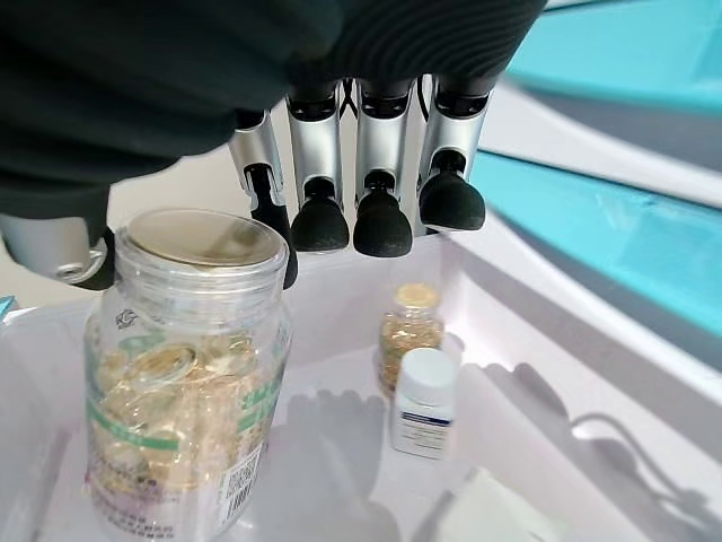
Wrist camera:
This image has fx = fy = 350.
<question>Which sits closer to the camera, the spot at pixel x=289, y=296 or the spot at pixel x=125, y=209, in this frame?</question>
<answer>The spot at pixel x=289, y=296</answer>
<question>I need the actual distance from the spot at pixel x=125, y=209 to the spot at pixel x=315, y=178, not the on-screen one. Use cm. Round it. Say it as you would aloud.</question>
<answer>Forty-six centimetres</answer>
<question>Is it the spot at pixel x=315, y=178 or the spot at pixel x=41, y=388 that's closer to the camera?</question>
<answer>The spot at pixel x=315, y=178</answer>
